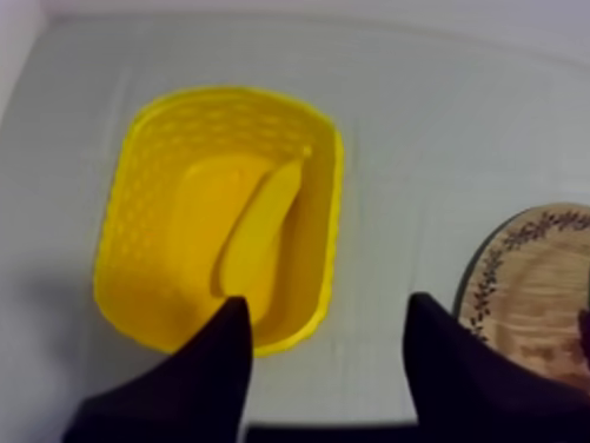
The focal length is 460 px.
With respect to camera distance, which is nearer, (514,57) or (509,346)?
(509,346)

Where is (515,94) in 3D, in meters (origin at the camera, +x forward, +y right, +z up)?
(0.548, 0.296, 0.173)

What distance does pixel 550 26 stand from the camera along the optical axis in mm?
509

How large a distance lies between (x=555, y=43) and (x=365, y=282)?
17.26 inches

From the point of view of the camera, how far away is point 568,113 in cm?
54.3

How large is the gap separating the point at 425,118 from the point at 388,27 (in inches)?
5.72

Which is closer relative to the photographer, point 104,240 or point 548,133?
point 104,240

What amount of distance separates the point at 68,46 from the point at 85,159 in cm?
19.1

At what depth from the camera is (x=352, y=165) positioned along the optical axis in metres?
0.514

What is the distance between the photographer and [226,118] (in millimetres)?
433

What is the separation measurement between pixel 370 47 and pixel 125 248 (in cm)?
39.4

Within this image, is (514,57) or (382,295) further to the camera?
(514,57)

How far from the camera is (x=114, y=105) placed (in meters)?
0.520

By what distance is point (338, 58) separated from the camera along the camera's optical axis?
1.827ft

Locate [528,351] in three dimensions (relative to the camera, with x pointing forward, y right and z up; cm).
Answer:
(44.1, 25.6, -14.4)

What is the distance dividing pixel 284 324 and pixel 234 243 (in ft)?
0.377

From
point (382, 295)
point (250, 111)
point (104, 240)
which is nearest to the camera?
point (104, 240)

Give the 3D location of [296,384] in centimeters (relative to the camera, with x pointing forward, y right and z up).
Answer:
(43.2, 0.0, -16.2)

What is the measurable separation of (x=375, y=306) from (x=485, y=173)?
0.698 feet

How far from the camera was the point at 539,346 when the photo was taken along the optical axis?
1.451ft

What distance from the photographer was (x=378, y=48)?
0.562 m

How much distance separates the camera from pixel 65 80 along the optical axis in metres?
0.531

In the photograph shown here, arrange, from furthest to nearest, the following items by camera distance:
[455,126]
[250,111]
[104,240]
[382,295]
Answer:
[455,126], [382,295], [250,111], [104,240]
